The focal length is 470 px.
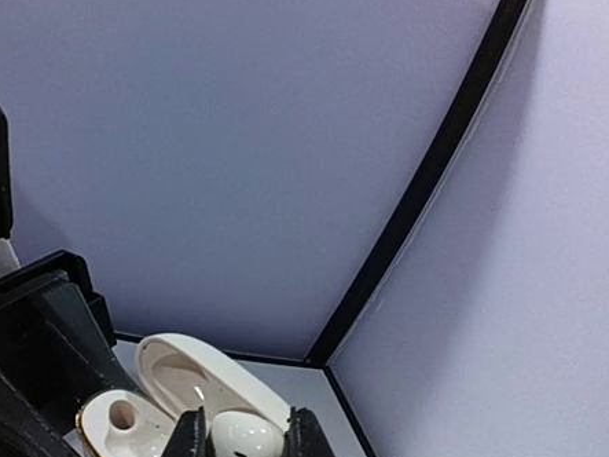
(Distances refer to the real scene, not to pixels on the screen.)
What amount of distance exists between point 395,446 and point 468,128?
1.700 ft

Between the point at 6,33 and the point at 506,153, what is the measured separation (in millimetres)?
697

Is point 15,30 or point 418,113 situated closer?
point 15,30

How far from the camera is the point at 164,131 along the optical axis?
1.908 ft

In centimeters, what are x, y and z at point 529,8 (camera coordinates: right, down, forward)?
(37.5, -34.1, 64.7)

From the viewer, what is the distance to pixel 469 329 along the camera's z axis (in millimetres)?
640

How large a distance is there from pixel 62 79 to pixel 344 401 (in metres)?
0.675

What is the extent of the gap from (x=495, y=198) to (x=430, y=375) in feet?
0.904

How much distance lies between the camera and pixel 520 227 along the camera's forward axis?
1.985 ft

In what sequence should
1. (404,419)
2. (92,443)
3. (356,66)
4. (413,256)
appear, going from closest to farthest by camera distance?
(92,443), (356,66), (404,419), (413,256)

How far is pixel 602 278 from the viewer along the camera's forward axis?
48.2cm

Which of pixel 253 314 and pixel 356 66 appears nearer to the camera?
pixel 356 66

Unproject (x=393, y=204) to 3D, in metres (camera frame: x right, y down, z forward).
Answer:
(0.151, -0.039, 0.784)

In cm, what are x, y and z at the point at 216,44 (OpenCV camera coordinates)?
(-10.7, -22.9, 55.0)

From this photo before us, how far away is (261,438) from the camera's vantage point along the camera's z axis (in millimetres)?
82

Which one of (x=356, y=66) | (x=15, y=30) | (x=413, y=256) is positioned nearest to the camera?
(x=15, y=30)

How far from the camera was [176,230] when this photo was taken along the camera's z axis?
2.170 ft

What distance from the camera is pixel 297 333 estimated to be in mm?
856

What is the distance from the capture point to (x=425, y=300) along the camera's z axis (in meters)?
0.728

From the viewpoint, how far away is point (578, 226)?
0.528 metres

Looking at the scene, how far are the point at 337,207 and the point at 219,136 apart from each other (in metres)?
0.228

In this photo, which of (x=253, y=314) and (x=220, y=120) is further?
(x=253, y=314)

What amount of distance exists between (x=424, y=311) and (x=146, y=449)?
0.666 metres
